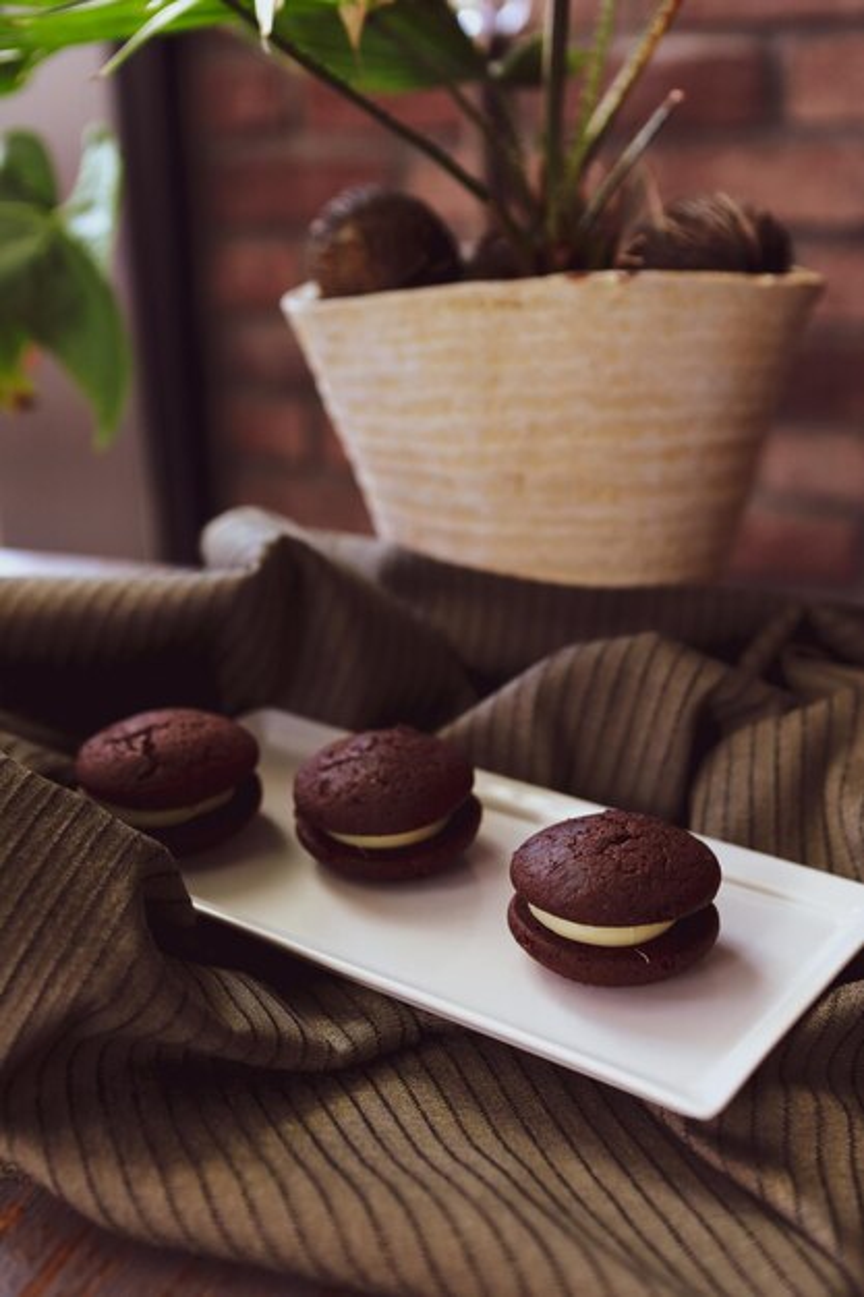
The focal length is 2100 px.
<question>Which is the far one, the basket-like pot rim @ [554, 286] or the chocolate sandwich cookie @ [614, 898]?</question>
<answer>basket-like pot rim</answer>
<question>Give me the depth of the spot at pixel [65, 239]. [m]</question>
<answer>1.056</answer>
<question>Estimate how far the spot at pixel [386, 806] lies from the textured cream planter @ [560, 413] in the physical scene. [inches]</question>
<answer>7.9</answer>
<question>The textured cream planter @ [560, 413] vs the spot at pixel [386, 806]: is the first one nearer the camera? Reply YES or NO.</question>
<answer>NO</answer>
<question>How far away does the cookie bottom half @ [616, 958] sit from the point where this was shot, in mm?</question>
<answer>631</answer>
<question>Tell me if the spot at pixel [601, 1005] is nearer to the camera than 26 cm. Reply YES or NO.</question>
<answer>NO</answer>
